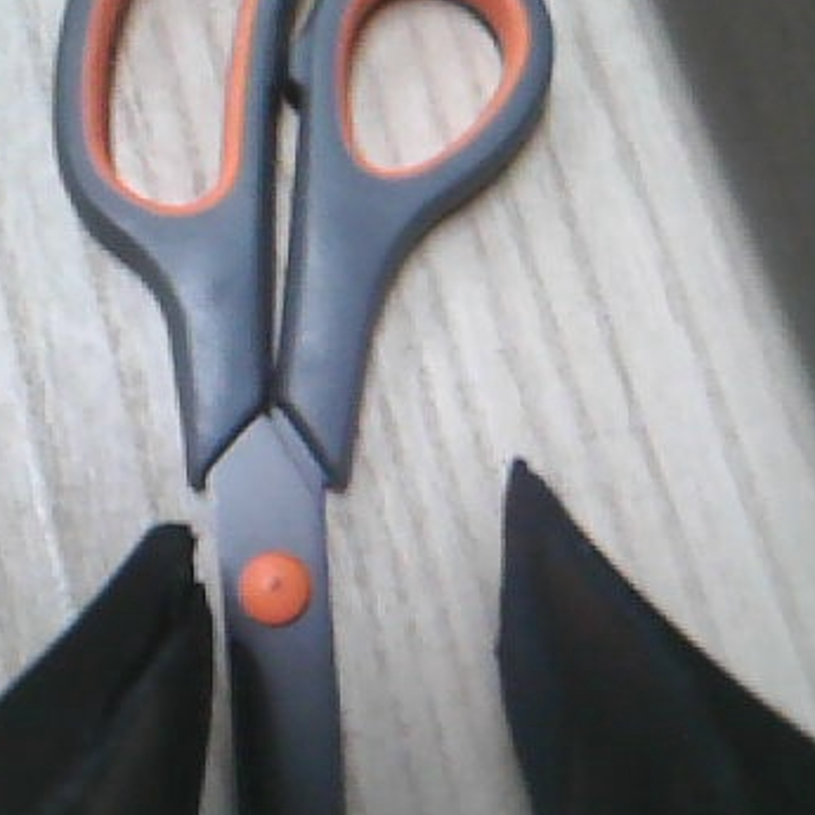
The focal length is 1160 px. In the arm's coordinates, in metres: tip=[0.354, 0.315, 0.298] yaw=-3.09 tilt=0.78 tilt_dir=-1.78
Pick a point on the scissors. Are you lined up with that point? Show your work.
Scissors: pixel (225, 270)
Going straight down, the gripper lands at: (279, 651)
Gap right in the image ~ -0.009 m
Gap up in the image ~ 0.054 m
Image right, in the arm's axes = (cos(yaw), sin(yaw)) = (cos(-3.09), sin(-3.09)) = (-0.999, -0.052)
Image up, in the arm's axes = (-sin(yaw), cos(yaw)) = (0.052, -0.999)
Move = gap right * image right + gap up * image up = -0.009 * (-0.999, -0.052) + 0.054 * (0.052, -0.999) = (0.012, -0.053) m
New position = tip + move = (0.354, 0.315) + (0.012, -0.053) = (0.366, 0.262) m
Length of the move = sqrt(0.012**2 + (-0.053)**2) = 0.054 m
Lined up (within 0.02 m)? 0.054 >= 0.02, so no
